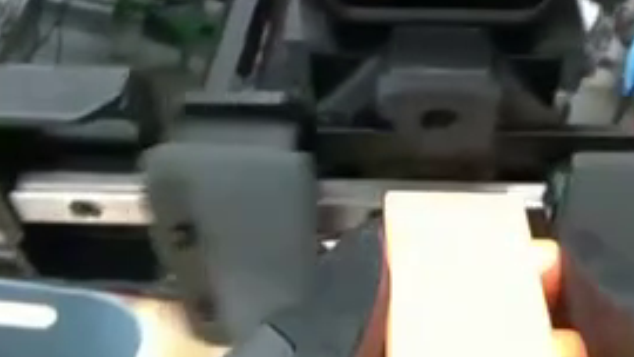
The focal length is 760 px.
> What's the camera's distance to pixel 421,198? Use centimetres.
10.4 cm
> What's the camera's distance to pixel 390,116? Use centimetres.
14.6 cm
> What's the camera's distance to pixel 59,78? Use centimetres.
15.1 cm
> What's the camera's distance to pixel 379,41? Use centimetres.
14.8 cm
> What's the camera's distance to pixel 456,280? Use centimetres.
9.3 cm
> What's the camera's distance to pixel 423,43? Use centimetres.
14.4 cm
